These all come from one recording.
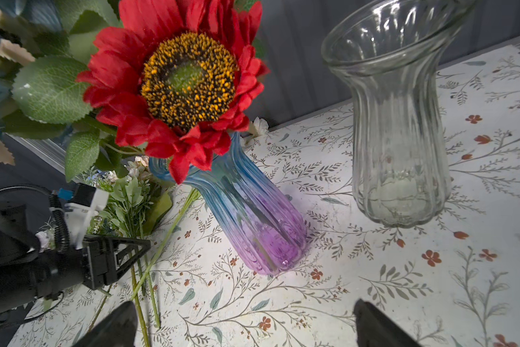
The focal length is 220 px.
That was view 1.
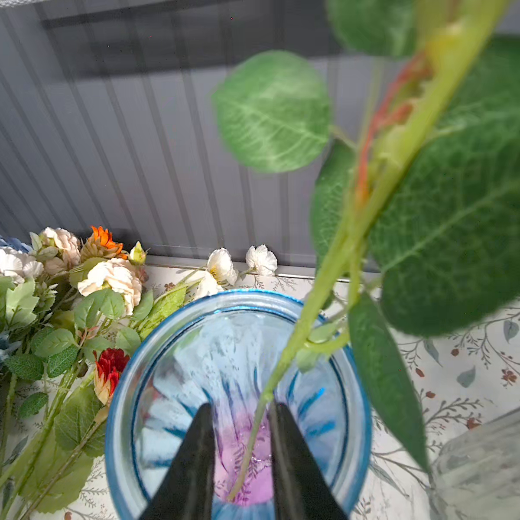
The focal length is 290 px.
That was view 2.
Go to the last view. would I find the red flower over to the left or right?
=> Left.
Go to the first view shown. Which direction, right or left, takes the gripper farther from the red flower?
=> Left.
